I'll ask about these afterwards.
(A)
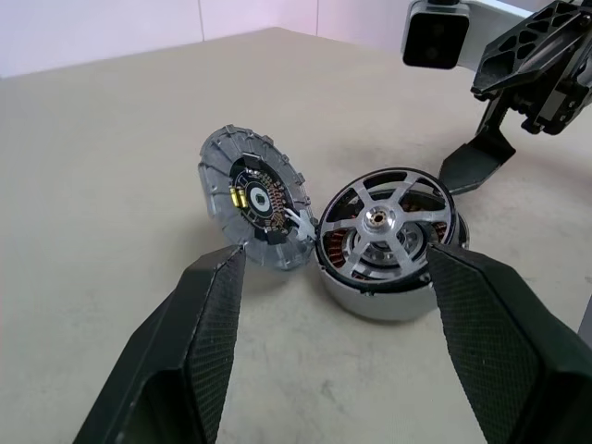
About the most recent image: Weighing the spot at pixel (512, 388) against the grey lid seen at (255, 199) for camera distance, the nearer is the spot at pixel (512, 388).
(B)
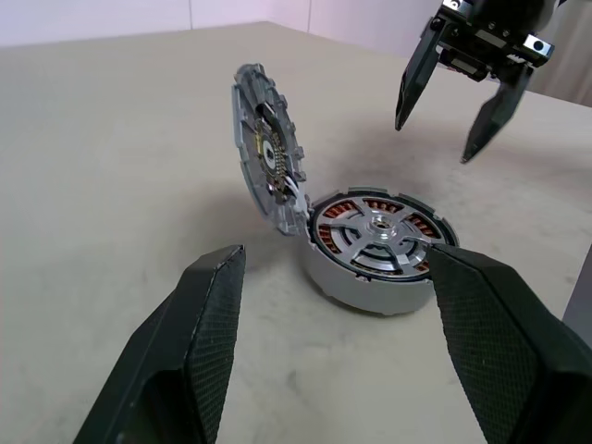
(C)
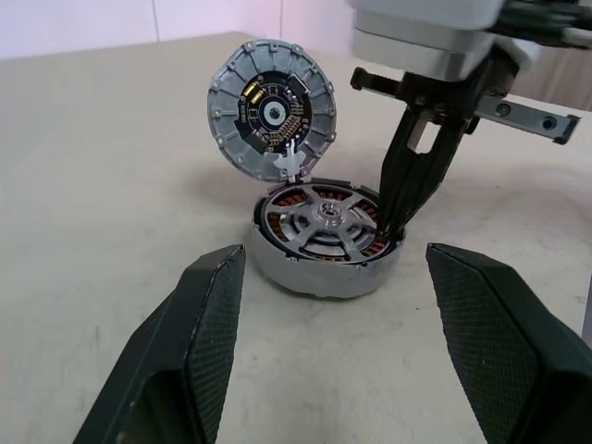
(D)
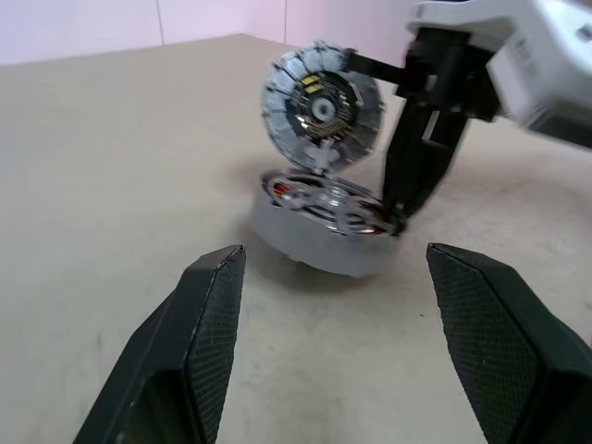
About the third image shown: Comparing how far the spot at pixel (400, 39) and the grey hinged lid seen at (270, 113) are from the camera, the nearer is the spot at pixel (400, 39).
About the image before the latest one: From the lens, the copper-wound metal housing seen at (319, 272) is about 7.8 in away.
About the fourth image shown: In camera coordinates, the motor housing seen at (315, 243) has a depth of 7.4 in.
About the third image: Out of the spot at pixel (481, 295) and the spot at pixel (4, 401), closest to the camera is the spot at pixel (481, 295).
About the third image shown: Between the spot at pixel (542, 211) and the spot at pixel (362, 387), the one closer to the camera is the spot at pixel (362, 387).
